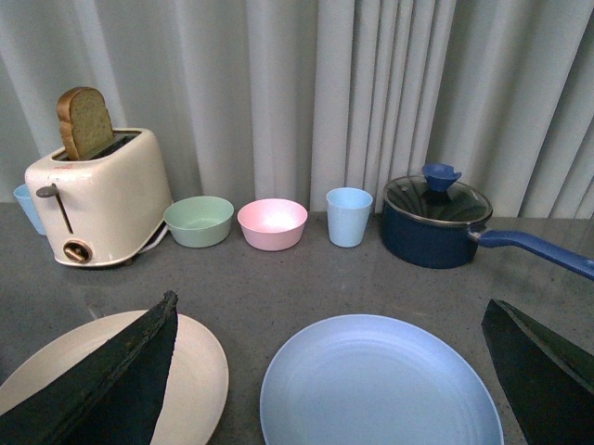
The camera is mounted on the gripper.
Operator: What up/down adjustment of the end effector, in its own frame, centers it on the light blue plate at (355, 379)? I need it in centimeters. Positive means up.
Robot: -27.1
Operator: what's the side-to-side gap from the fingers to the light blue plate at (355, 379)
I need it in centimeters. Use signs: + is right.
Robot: 5.4
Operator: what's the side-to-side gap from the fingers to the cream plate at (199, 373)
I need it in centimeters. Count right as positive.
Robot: -11.3
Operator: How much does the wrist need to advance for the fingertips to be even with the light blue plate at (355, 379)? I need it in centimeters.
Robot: 18.5
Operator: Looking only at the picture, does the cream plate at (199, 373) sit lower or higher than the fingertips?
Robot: lower
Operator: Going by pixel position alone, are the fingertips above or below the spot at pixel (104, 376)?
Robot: above
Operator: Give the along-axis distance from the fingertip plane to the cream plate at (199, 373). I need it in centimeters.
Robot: 18.3
